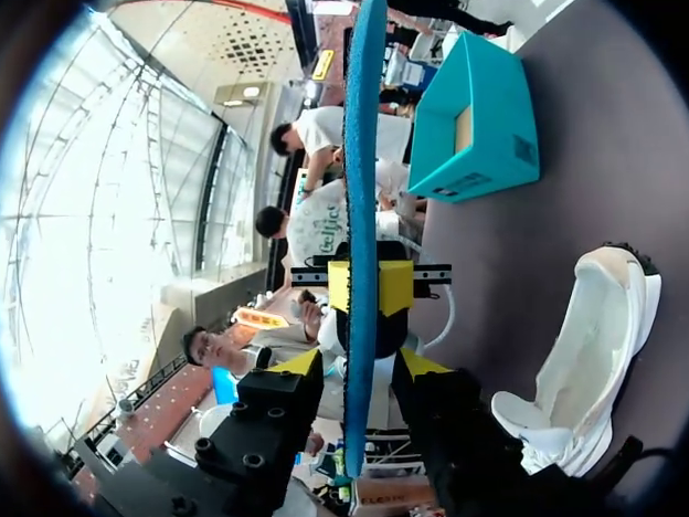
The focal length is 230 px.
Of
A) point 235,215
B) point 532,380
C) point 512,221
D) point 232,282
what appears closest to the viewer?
point 532,380

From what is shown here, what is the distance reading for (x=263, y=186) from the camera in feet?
21.281

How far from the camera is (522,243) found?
0.304 meters

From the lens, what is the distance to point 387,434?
5.772ft

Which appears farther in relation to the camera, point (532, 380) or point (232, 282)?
point (232, 282)

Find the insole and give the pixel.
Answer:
(361, 160)

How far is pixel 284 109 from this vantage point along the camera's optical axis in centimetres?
570.9

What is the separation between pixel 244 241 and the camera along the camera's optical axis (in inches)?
273.99

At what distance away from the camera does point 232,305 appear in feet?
19.454

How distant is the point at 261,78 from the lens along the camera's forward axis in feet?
14.985

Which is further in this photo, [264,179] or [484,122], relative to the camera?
[264,179]

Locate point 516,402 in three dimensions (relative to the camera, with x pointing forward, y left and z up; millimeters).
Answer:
(123, -139, -118)

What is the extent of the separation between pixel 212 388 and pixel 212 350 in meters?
2.920

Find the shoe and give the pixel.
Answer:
(591, 337)

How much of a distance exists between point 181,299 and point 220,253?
2026 millimetres

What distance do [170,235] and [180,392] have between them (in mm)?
3646

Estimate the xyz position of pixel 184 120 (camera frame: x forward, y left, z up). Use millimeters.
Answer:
(3975, 3997, 3403)

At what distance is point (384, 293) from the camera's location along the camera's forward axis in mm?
102

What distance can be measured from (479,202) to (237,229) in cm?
716.4
